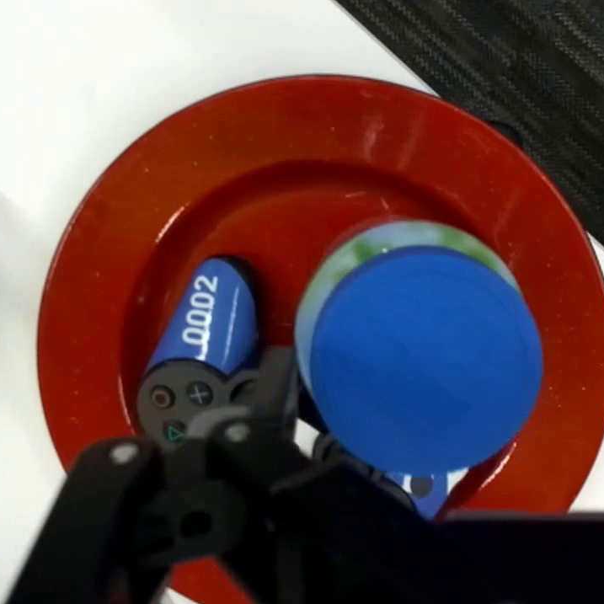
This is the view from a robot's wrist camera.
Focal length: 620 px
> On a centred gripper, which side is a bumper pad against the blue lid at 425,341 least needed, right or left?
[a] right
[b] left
b
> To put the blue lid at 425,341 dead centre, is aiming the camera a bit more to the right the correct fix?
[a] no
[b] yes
b
